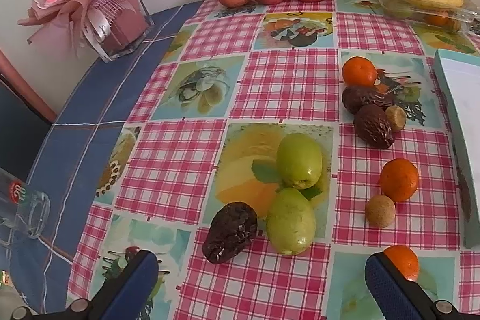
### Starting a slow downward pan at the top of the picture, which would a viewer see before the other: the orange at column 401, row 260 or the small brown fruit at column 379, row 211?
the small brown fruit

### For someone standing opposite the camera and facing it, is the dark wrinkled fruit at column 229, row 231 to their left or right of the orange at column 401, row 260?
right

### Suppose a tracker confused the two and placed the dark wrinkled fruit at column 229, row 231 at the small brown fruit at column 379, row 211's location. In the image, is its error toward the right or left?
right

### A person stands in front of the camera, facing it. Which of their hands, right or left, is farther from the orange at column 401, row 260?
right

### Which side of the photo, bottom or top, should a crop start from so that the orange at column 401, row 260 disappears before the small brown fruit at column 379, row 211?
bottom

